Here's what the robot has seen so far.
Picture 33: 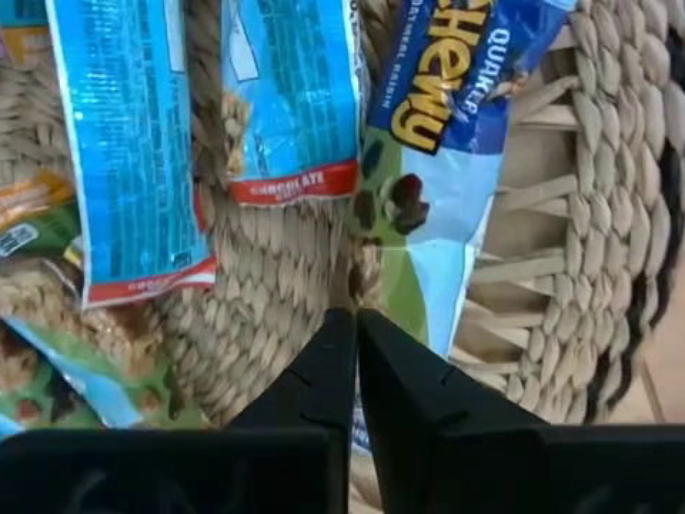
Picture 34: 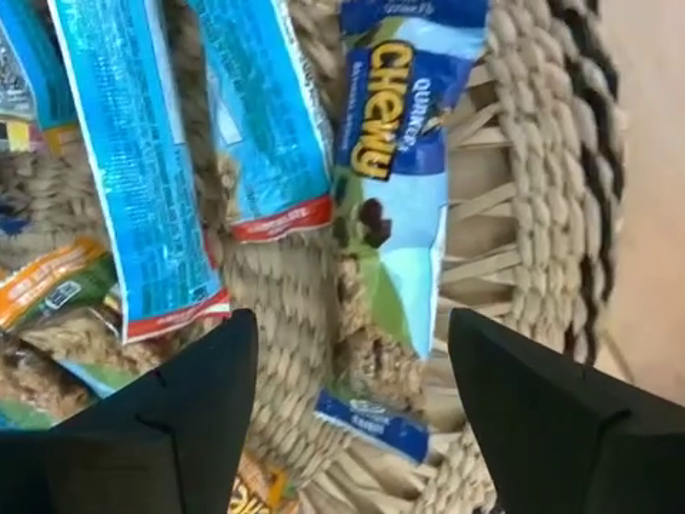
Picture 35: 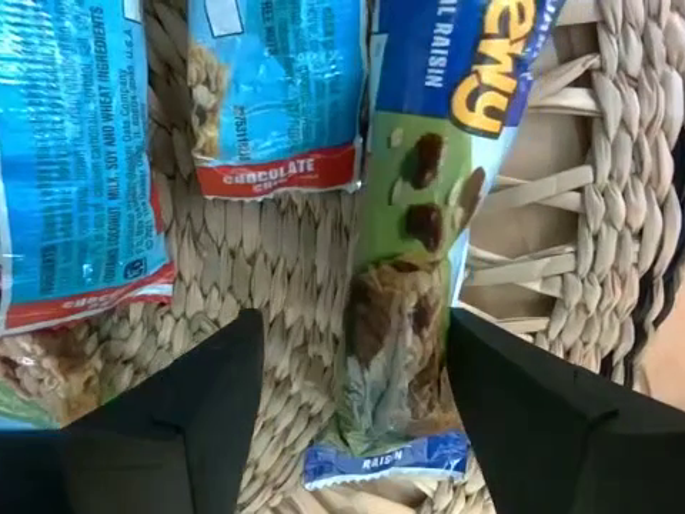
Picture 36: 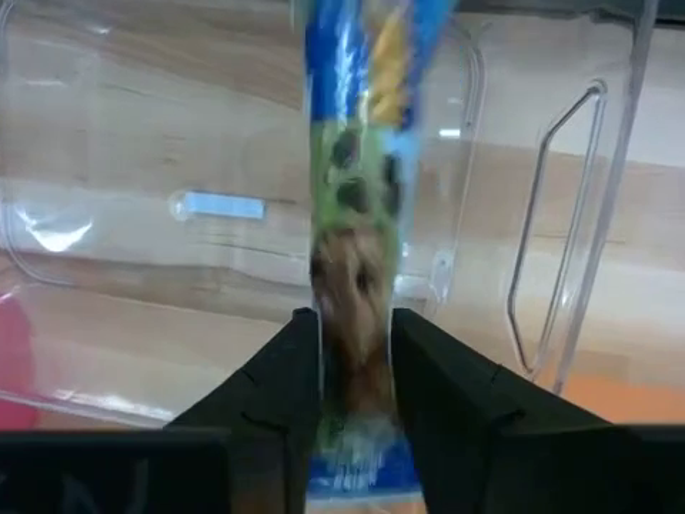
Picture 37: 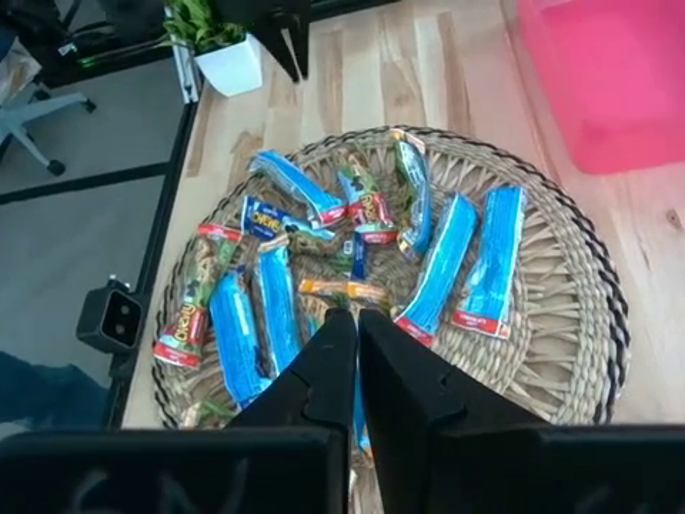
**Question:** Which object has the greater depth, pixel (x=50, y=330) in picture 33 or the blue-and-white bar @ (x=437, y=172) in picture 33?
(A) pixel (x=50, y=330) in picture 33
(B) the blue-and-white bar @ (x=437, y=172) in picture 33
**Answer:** (A)

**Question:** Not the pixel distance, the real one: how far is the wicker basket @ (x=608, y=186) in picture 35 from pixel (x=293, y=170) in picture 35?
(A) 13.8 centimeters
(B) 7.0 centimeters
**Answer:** (B)

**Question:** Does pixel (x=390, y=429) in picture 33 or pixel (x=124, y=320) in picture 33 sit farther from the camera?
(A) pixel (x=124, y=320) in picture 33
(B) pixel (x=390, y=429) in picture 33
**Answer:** (A)

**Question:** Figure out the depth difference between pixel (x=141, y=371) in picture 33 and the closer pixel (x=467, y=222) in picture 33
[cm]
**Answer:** 2.0 centimeters

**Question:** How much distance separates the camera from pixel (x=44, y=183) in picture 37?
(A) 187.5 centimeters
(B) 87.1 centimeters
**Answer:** (A)

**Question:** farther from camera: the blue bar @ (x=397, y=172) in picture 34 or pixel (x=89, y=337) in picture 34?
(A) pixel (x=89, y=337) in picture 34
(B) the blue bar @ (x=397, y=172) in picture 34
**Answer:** (A)

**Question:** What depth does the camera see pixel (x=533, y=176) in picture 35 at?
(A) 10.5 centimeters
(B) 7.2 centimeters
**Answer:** (A)

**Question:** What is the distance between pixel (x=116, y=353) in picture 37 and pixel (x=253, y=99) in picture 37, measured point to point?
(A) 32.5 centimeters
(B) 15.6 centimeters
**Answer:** (A)

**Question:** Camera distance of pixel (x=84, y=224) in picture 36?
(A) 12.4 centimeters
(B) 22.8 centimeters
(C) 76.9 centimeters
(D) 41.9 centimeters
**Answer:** (B)

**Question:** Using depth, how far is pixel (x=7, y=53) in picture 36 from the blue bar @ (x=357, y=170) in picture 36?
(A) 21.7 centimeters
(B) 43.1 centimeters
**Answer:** (A)

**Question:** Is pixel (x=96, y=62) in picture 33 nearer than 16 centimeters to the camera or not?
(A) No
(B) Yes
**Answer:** (B)

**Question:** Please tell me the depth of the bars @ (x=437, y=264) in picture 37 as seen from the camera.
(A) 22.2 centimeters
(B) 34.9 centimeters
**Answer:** (B)

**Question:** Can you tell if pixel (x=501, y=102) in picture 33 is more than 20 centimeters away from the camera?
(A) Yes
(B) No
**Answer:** (B)

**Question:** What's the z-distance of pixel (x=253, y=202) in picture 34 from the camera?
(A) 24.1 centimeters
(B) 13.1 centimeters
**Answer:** (B)

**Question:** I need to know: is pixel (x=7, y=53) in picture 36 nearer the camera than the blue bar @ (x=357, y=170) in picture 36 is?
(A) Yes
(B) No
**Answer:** (B)

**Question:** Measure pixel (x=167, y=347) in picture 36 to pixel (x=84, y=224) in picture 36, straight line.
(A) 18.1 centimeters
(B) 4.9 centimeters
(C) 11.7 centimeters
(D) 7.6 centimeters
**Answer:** (D)

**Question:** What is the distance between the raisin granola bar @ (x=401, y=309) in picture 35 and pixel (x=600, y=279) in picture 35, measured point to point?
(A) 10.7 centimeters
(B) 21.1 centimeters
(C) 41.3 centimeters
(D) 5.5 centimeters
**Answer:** (D)

